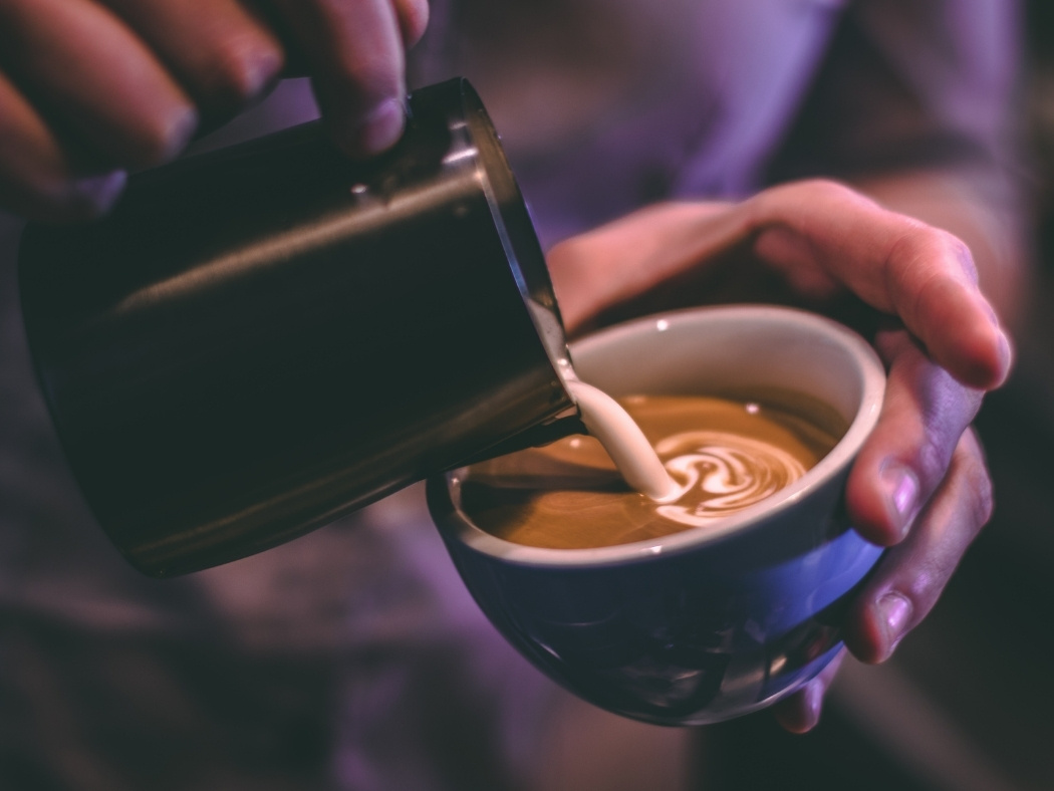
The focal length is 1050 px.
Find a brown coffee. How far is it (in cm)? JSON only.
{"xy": [690, 453], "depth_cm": 27.5}
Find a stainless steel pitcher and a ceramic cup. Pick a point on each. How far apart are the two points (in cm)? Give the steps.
Stainless steel pitcher: at (293, 333), depth ≈ 19.8 cm
Ceramic cup: at (694, 578), depth ≈ 20.2 cm
Difference across the image ≈ 8.9 cm
Depth difference = 20.2 - 19.8 = 0.4 cm
Total distance = √(difference across the image² + depth difference²) = √(8.9² + 0.4²) = 8.9 cm
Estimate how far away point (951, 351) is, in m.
0.214
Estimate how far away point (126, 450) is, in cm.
19.7
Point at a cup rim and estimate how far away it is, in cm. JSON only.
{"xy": [729, 523], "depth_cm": 20.0}
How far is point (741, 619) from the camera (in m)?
0.209
